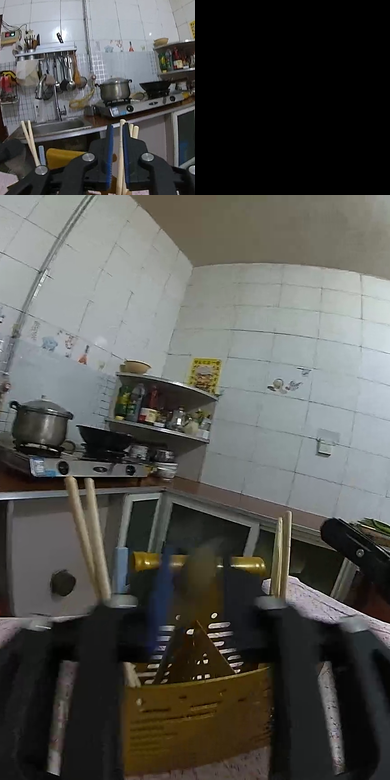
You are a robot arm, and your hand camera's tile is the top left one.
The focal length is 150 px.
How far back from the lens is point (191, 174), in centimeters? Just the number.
6.1
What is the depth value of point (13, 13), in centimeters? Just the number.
127.0
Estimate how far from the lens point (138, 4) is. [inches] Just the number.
66.1
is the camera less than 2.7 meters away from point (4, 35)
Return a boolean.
true
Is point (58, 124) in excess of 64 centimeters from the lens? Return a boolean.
true
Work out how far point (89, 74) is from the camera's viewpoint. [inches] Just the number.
58.7
